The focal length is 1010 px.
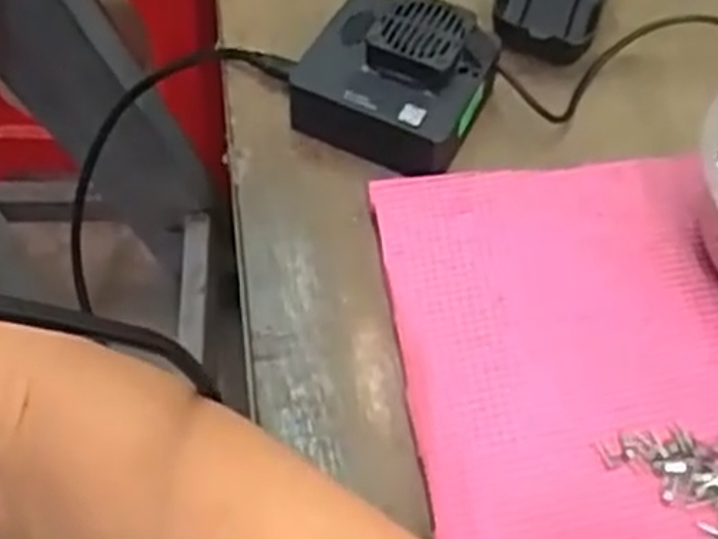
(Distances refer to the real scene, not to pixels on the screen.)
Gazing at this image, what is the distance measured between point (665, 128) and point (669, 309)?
9.7 centimetres

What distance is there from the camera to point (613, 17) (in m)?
0.50

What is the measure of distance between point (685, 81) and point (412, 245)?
0.17 metres

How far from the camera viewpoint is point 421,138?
43.2 cm

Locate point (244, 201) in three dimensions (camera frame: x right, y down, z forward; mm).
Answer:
(-51, -31, 452)

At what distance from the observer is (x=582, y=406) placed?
1.271 ft

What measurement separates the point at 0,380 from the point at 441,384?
17.1 centimetres

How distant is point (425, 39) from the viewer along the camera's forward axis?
439 mm

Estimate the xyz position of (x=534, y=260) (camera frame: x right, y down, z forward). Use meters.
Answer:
(0.074, -0.004, 0.424)

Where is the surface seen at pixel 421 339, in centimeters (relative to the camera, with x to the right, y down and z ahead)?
(2.5, 2.7, 40.7)

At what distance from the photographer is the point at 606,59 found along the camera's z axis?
1.598ft

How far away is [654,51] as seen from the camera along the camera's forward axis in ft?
1.61

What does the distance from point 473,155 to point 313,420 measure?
147 mm

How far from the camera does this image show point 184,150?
97.6cm

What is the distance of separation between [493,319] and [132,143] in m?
0.64

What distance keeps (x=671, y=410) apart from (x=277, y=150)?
0.20 meters

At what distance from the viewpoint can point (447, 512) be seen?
365mm

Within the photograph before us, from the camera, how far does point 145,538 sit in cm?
28.8
